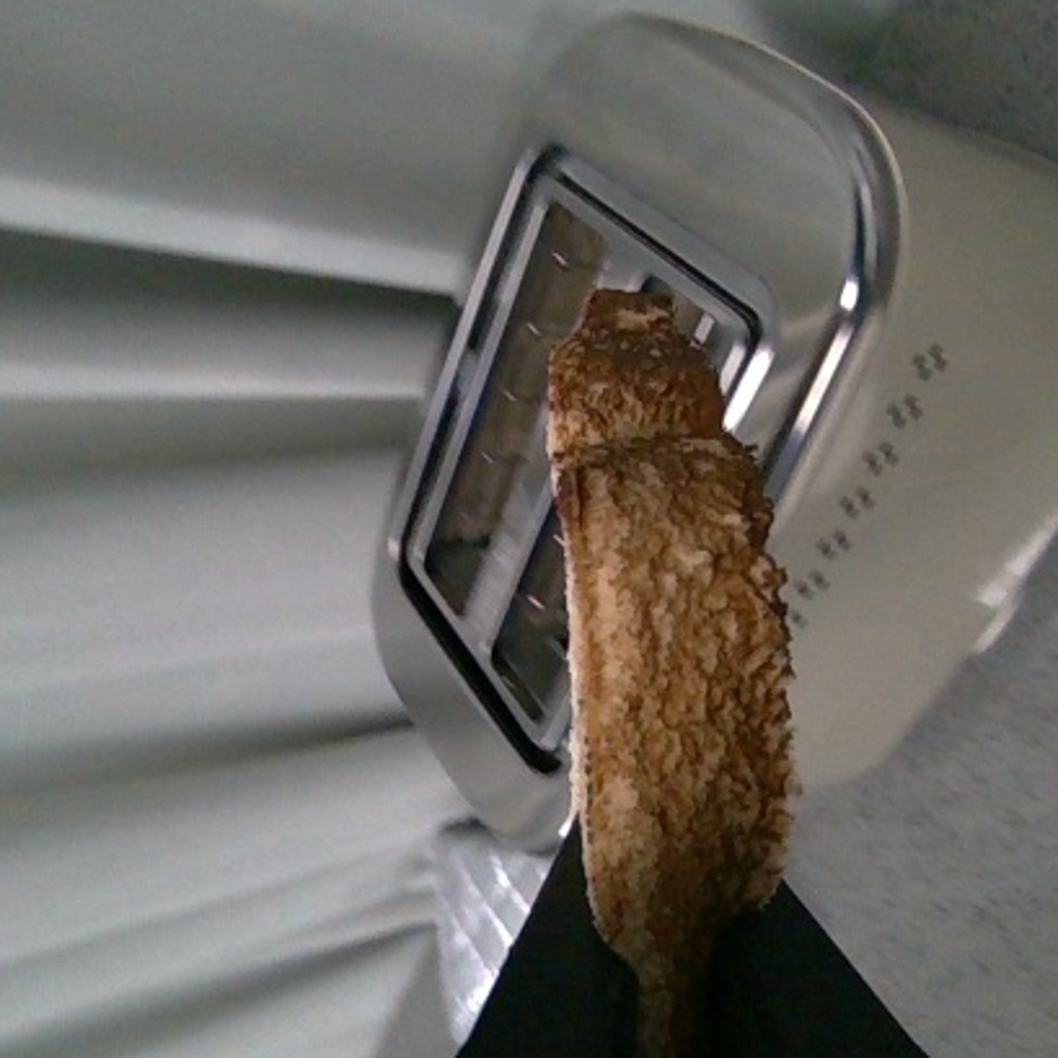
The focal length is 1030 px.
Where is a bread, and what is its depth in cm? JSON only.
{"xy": [681, 774], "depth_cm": 7.6}
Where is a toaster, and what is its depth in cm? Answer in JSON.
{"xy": [929, 311], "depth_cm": 23.9}
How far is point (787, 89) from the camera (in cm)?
24.0
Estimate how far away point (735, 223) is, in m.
0.25
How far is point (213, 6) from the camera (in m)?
0.35
